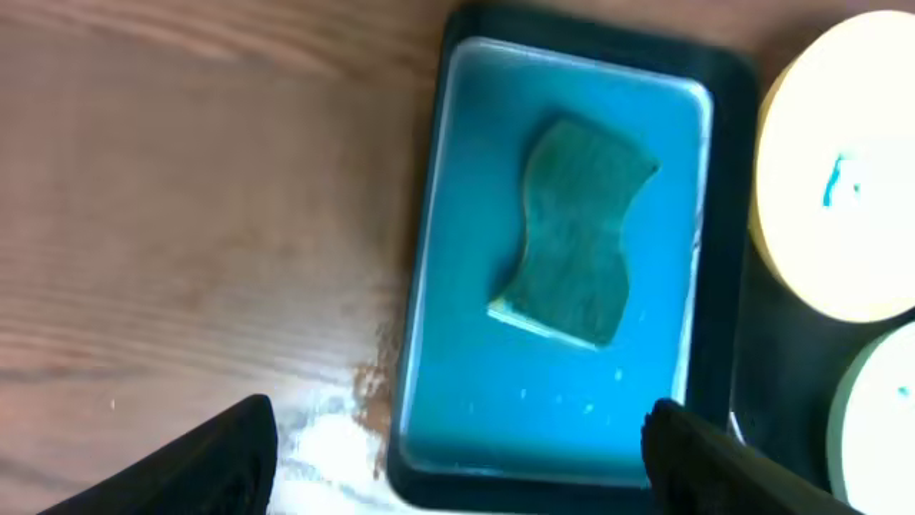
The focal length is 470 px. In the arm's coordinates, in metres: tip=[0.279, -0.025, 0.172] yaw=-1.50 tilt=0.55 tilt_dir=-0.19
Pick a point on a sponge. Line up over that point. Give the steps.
Sponge: at (574, 233)
Going straight down, the gripper lands at: (411, 337)
Gap right in the image: about 0.087 m
Gap up in the image: about 0.059 m
Image right, in the arm's axes = (cos(yaw), sin(yaw)) = (cos(-1.50), sin(-1.50)) = (0.071, -0.997)
Image up, in the arm's axes = (-sin(yaw), cos(yaw)) = (0.997, 0.071)
Move = gap right * image right + gap up * image up = 0.087 * (0.071, -0.997) + 0.059 * (0.997, 0.071) = (0.065, -0.083) m
Target = tip + move = (0.279, -0.025) + (0.065, -0.083) = (0.344, -0.108) m
Length of the move = sqrt(0.065^2 + (-0.083)^2) = 0.105 m
Already lined up (within 0.02 m)? 0.105 >= 0.02, so no
